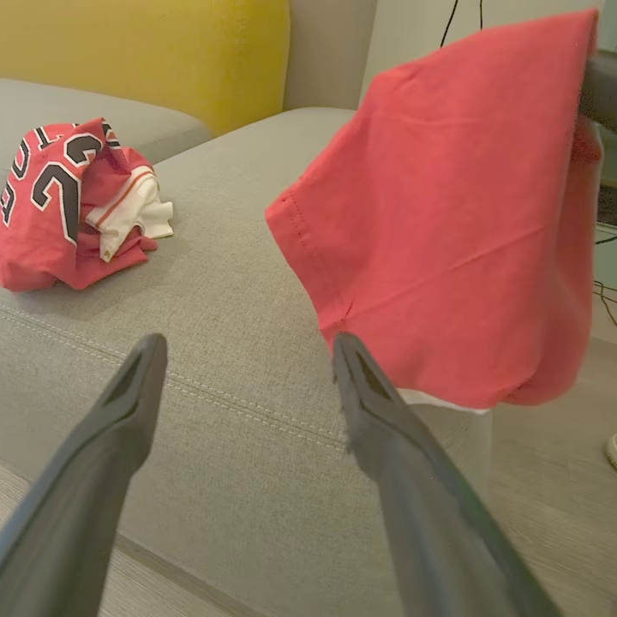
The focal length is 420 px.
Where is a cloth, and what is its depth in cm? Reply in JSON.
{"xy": [432, 219], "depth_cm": 17.4}
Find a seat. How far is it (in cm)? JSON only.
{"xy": [253, 508], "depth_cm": 31.4}
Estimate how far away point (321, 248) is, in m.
0.215
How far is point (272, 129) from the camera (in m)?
0.903
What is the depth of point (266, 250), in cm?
42.7
